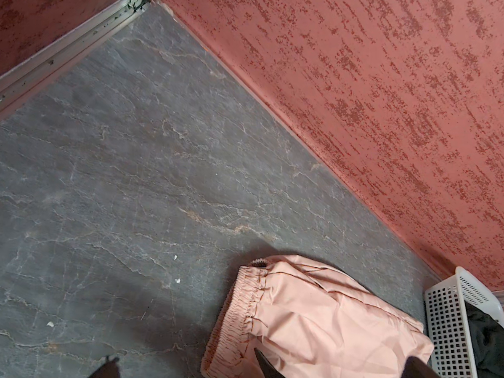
(1) Any pink shorts in view? (yes/no)
Solution: Yes.
